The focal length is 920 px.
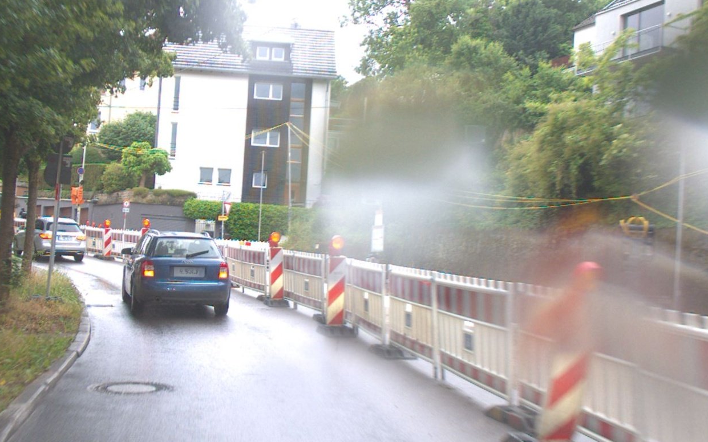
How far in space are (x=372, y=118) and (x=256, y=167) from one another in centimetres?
955

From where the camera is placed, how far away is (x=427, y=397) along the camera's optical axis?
337 inches

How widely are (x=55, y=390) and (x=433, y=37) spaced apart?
7300 centimetres

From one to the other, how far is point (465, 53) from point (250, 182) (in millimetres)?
16987

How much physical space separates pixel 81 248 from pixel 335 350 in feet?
71.7

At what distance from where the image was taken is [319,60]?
5790cm

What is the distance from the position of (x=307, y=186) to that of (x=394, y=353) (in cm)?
4528

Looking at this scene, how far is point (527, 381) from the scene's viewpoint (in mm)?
7995

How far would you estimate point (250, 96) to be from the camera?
56.5 m

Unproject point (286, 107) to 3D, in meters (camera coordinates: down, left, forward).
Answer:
(-6.64, 4.20, 56.60)

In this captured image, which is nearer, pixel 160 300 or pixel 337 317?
pixel 337 317

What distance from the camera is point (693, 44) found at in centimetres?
1862

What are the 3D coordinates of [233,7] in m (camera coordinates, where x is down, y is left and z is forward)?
(-3.10, 1.84, 13.95)

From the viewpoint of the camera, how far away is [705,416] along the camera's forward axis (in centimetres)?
510

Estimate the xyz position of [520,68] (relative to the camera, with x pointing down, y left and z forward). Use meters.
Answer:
(-11.15, -12.70, 71.50)

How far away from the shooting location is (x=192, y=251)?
1530 cm

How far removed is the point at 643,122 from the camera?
2199 centimetres

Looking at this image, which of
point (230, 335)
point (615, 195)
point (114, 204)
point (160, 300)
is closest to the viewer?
point (230, 335)

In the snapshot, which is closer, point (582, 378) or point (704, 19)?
point (582, 378)

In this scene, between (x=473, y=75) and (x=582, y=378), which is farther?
(x=473, y=75)

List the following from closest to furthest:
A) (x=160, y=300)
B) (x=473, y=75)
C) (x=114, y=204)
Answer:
(x=160, y=300) → (x=114, y=204) → (x=473, y=75)

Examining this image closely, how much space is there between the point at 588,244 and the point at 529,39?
52.0 metres

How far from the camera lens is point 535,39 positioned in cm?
7245
